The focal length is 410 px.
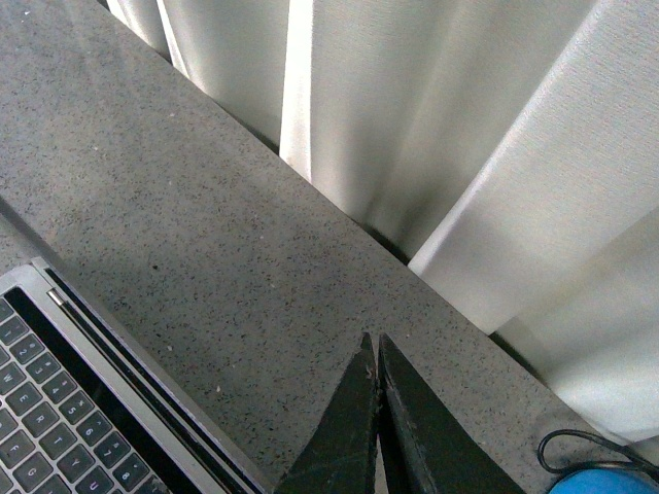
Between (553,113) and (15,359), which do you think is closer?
(553,113)

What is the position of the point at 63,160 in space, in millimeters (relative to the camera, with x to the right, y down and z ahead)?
(-243, -84, 370)

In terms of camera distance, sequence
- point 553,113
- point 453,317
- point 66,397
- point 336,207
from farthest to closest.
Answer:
point 336,207 → point 453,317 → point 66,397 → point 553,113

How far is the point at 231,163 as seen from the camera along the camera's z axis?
39.7 cm

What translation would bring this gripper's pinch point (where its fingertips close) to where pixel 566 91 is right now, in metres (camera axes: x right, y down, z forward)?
(0.096, -0.093, 0.077)

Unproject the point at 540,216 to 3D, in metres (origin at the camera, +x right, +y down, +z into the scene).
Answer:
(0.120, -0.020, 0.232)

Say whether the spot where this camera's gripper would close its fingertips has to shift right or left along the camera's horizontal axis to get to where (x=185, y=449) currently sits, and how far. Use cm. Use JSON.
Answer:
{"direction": "left", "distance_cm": 10.1}

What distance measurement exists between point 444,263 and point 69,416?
0.283 metres

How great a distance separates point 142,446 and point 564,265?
0.288 metres

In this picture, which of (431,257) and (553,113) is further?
(431,257)

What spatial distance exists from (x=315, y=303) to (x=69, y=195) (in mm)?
234

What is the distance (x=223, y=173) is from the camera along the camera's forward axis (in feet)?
1.279

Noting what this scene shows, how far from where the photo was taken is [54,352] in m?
0.280

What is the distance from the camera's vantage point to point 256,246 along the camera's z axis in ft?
1.168

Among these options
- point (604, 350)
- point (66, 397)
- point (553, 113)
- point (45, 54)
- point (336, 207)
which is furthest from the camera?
point (45, 54)

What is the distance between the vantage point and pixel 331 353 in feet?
1.047

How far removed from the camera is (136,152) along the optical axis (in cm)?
38.6

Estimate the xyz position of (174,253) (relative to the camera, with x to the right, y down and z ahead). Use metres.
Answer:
(-0.129, 0.001, 0.341)

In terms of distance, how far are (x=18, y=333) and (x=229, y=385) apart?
0.150 m

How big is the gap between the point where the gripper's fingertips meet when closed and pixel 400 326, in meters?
0.247

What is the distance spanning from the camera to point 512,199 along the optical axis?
0.236 metres

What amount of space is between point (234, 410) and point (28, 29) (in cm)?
47.2

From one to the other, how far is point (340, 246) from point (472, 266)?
0.117 meters

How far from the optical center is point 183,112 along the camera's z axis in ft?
1.380

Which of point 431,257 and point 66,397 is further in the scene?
point 431,257

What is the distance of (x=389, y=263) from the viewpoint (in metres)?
0.369

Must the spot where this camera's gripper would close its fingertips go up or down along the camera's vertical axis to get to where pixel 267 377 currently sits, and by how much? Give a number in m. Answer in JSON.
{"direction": "down", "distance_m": 0.070}
